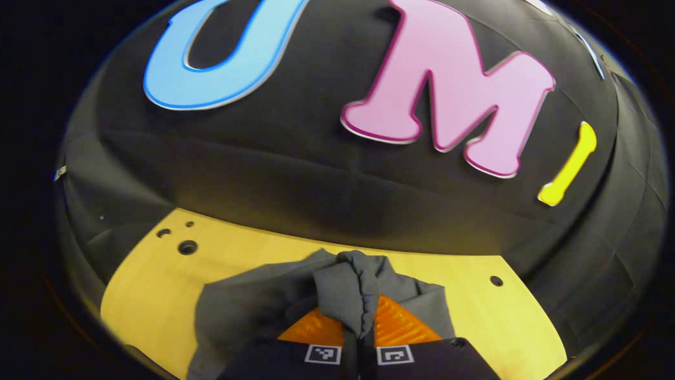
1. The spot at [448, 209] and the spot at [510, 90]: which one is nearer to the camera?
spot at [510, 90]
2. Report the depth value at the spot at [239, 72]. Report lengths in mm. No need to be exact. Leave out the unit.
222
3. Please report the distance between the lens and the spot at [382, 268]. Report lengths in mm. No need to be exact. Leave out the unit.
434
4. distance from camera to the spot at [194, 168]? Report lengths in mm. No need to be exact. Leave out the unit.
333
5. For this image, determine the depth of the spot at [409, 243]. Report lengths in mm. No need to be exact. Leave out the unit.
476
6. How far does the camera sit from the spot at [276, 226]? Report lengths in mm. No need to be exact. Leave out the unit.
452
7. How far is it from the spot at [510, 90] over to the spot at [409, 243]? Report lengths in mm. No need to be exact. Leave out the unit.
451
